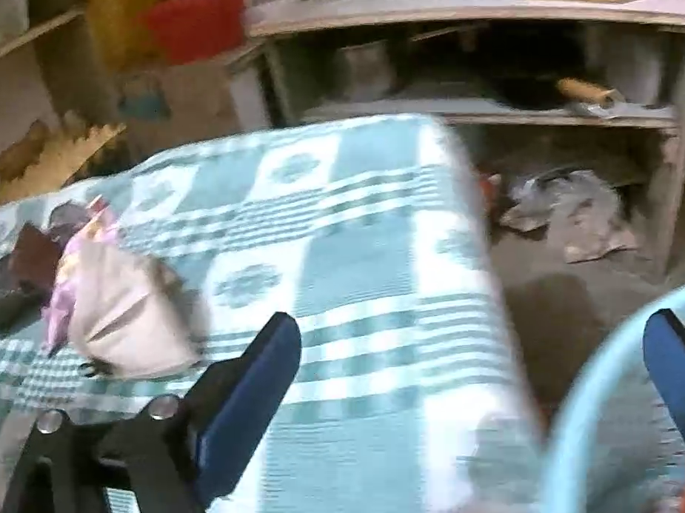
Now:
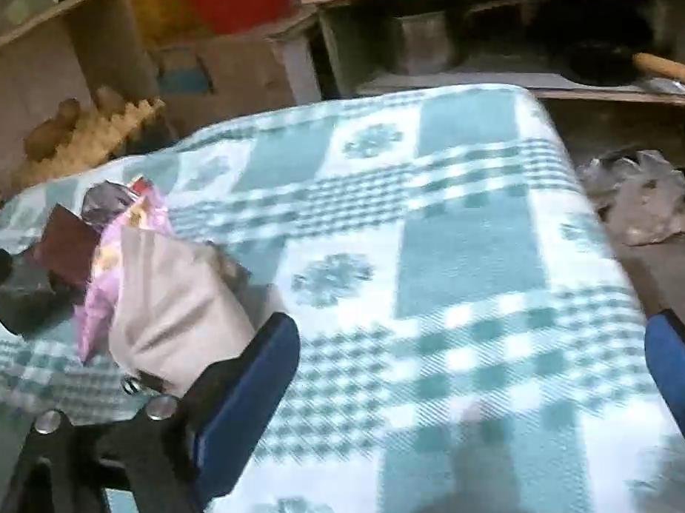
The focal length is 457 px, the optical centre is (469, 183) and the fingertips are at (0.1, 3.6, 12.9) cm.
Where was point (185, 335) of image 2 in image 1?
[127, 326]
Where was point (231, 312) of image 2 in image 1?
[164, 309]
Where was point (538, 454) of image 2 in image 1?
[388, 429]
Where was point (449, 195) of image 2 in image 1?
[349, 216]
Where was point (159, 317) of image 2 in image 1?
[108, 312]
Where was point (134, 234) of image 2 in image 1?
[90, 245]
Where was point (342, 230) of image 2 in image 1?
[260, 245]
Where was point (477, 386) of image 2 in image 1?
[347, 371]
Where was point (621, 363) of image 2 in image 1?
[465, 357]
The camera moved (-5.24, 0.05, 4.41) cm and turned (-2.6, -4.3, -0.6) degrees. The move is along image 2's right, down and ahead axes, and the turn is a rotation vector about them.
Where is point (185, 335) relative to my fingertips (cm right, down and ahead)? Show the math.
In image 1: (127, 326)
Lens distortion: too large to triangulate
Estimated depth: about 18.2 cm
Right of the camera: about -13.9 cm
Down from the camera: about 7.4 cm
Offset = (right, down, depth) - fingertips = (-13.9, 7.4, 18.2) - (0.1, 3.6, 12.9) = (-14.0, 3.8, 5.3) cm
Is that point where the fingertips would close? no
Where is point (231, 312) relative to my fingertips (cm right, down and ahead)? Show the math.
In image 1: (164, 309)
Lens distortion: too large to triangulate
Estimated depth: about 19.1 cm
Right of the camera: about -11.4 cm
Down from the camera: about 6.2 cm
Offset = (right, down, depth) - fingertips = (-11.4, 6.2, 19.1) - (0.1, 3.6, 12.9) = (-11.5, 2.6, 6.2) cm
Is that point where the fingertips would close? no
